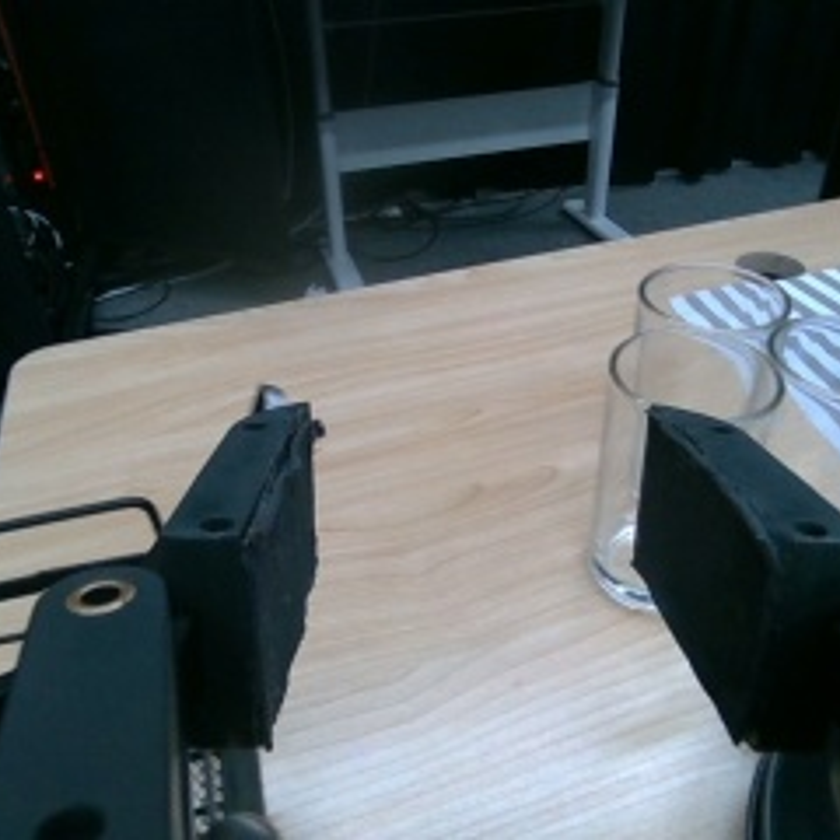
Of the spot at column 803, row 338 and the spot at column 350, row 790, the spot at column 350, row 790 is lower.
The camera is 27.1cm above the table.
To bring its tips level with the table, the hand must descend 19.5cm.
